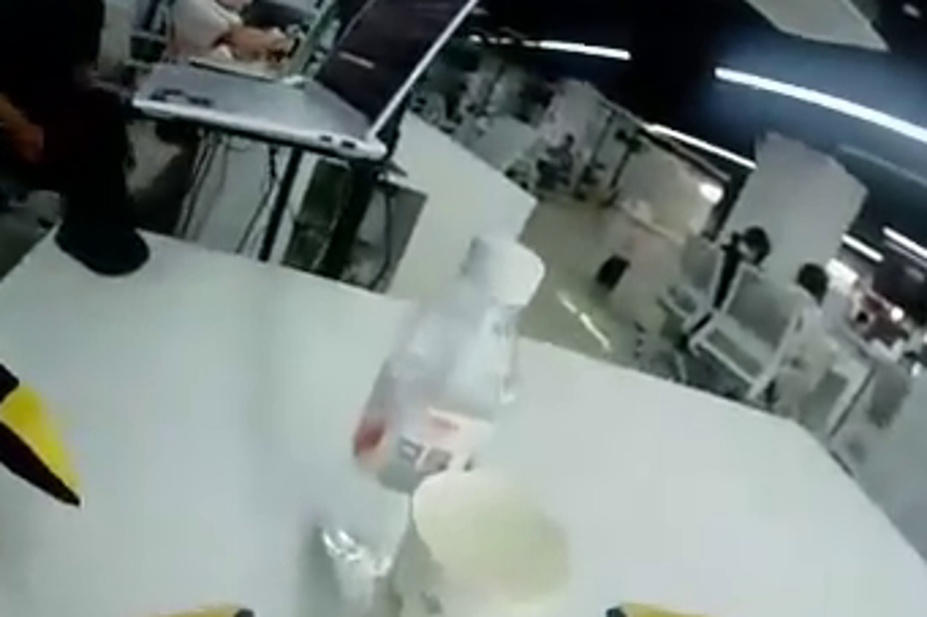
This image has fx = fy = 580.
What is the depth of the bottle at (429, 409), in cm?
24.2
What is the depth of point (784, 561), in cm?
46.3
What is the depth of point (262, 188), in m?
1.53
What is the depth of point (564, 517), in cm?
39.7
